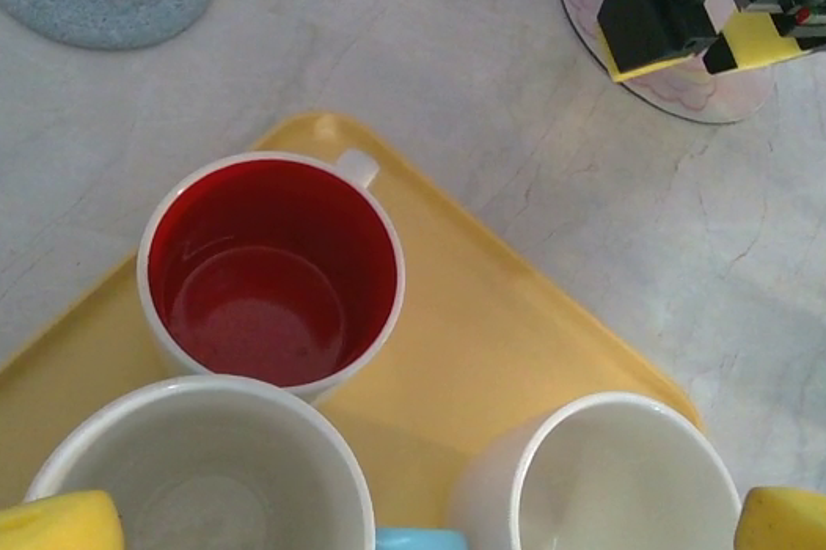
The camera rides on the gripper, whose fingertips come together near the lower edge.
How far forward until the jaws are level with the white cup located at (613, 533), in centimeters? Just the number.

11.0

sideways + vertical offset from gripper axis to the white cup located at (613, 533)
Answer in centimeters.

7.6 right, 12.3 down

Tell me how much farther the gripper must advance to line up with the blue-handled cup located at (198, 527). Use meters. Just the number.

0.101

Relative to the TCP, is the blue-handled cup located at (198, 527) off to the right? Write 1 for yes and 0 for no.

0

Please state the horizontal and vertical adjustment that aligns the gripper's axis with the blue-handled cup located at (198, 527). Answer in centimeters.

8.5 left, 10.9 down

